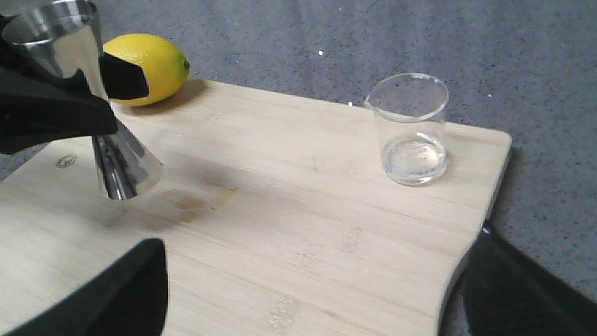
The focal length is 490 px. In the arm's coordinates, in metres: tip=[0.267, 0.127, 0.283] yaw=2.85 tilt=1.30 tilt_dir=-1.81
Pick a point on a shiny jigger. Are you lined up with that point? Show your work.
Shiny jigger: pixel (67, 48)
Spot straight below the gripper: below the image
Error right in the image ≈ -0.123 m
Error up in the image ≈ 0.146 m
Image right, in the arm's axes = (cos(yaw), sin(yaw)) = (cos(2.85), sin(2.85)) = (-0.958, 0.287)
Image up, in the arm's axes = (-sin(yaw), cos(yaw)) = (-0.287, -0.958)
Move = error right * image right + error up * image up = -0.123 * (-0.958, 0.287) + 0.146 * (-0.287, -0.958) = (0.076, -0.175) m
Goal = tip + move = (0.267, 0.127) + (0.076, -0.175) = (0.343, -0.048) m
Distance to move = sqrt(0.076^2 + (-0.175)^2) = 0.191 m
Lined up (within 0.02 m)? 0.191 >= 0.02, so no
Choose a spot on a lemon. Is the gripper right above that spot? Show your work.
Lemon: pixel (161, 58)
Spot straight below the gripper: below the image
Error right in the image ≈ -0.153 m
Error up in the image ≈ 0.309 m
Image right, in the arm's axes = (cos(yaw), sin(yaw)) = (cos(2.85), sin(2.85)) = (-0.958, 0.287)
Image up, in the arm's axes = (-sin(yaw), cos(yaw)) = (-0.287, -0.958)
Move = error right * image right + error up * image up = -0.153 * (-0.958, 0.287) + 0.309 * (-0.287, -0.958) = (0.058, -0.340) m
Goal = tip + move = (0.267, 0.127) + (0.058, -0.340) = (0.325, -0.213) m
Distance to move = sqrt(0.058^2 + (-0.340)^2) = 0.345 m
Lined up (within 0.02 m)? 0.345 >= 0.02, so no
